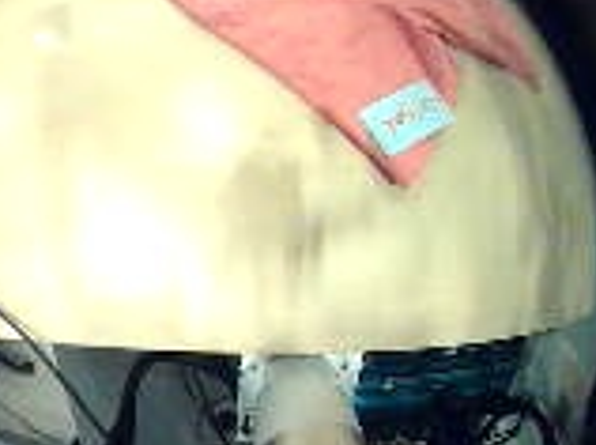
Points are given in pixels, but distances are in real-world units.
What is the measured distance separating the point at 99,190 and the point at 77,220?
3.8 cm

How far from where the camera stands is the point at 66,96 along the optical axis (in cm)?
19.8

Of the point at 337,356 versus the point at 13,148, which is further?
the point at 337,356

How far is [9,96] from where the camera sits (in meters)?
0.18

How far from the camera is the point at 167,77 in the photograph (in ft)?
0.72

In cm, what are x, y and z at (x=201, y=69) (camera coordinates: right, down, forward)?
(-6.3, -12.9, 22.7)

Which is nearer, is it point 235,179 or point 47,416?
point 235,179

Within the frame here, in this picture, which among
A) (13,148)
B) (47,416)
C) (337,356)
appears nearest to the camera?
(13,148)

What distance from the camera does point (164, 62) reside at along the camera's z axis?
8.62 inches

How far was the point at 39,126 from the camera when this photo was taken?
0.19 metres

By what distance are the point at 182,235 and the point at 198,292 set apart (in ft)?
0.17

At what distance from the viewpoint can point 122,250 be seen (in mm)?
220

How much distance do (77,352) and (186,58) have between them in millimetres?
499

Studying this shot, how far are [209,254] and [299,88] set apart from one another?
157 millimetres

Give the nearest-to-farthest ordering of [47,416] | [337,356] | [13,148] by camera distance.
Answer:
1. [13,148]
2. [337,356]
3. [47,416]

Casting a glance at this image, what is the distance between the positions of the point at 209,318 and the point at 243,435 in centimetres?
19.1

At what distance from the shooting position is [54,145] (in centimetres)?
19.8

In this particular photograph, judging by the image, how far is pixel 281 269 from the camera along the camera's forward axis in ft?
0.83

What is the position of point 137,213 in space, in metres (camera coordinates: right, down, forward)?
(-0.131, -0.013, 0.222)

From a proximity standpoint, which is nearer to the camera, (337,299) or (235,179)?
(235,179)

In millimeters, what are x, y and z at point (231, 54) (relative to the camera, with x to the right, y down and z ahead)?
(-37, -139, 232)

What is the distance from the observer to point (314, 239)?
0.845 ft

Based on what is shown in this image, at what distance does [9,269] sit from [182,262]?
203 millimetres
